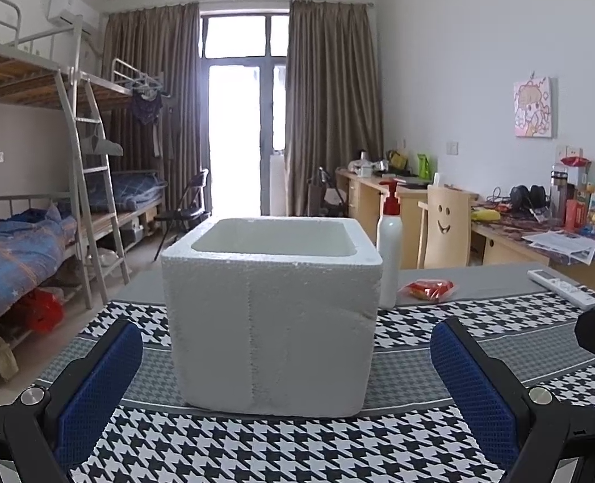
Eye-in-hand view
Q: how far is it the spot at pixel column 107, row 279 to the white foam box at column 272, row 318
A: 2.570 metres
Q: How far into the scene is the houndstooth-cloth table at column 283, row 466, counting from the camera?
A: 0.253 metres
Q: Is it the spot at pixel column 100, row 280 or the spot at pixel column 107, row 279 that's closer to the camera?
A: The spot at pixel column 100, row 280
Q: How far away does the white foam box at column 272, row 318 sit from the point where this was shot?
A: 0.283 metres
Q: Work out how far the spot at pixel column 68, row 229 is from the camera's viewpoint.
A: 1.726 metres
